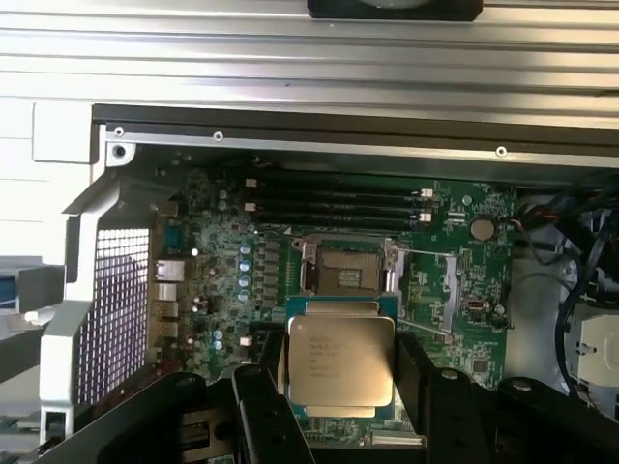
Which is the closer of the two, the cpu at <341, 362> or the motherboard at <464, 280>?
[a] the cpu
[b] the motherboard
a
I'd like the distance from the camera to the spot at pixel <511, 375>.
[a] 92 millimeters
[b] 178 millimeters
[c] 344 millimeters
c
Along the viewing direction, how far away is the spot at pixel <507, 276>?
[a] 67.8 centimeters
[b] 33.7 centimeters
b
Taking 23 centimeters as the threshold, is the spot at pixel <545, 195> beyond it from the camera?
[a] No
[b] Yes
b
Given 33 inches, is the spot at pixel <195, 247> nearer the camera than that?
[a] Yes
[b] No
a
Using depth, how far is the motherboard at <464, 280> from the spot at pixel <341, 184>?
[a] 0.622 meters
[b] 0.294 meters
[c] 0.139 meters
c
